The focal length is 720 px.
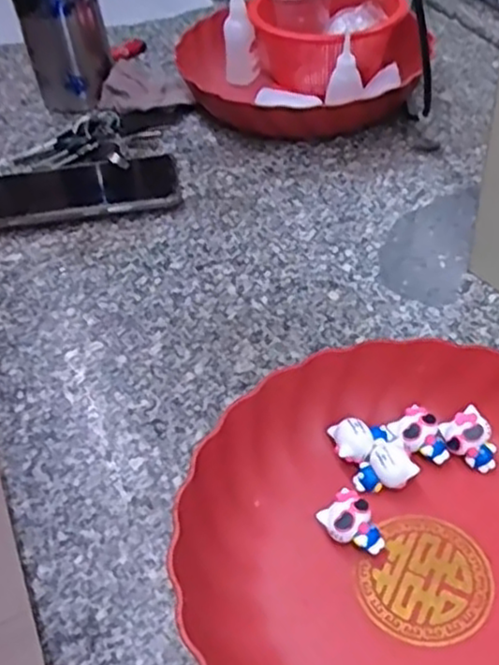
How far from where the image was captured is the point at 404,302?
516mm

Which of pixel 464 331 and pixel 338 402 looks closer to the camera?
pixel 338 402

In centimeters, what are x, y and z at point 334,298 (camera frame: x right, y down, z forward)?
(6.2, -2.4, 52.4)

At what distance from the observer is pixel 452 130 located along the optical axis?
2.218 feet

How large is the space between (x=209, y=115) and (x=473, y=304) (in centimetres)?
33.7

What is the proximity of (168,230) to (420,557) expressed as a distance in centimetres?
33.7

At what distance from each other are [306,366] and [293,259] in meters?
0.163

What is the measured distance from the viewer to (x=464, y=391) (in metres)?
0.419

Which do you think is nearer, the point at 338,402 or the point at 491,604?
the point at 491,604

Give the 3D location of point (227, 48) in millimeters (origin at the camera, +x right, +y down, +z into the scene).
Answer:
(-22, -286, 737)

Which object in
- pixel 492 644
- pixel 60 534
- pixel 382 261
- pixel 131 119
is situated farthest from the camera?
pixel 131 119

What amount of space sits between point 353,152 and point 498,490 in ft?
1.200

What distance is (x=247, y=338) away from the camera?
1.642ft

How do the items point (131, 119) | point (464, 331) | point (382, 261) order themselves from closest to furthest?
point (464, 331), point (382, 261), point (131, 119)

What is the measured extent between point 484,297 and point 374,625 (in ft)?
0.850

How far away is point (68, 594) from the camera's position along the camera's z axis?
1.224ft

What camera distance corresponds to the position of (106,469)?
1.399 feet

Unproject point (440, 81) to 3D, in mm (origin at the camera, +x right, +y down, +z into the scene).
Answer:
(194, -254, 740)

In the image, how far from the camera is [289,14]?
75.5cm

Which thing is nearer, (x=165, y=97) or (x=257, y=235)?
(x=257, y=235)

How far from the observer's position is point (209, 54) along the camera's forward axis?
755 mm

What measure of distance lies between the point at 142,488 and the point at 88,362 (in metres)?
0.115

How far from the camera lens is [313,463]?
413 mm
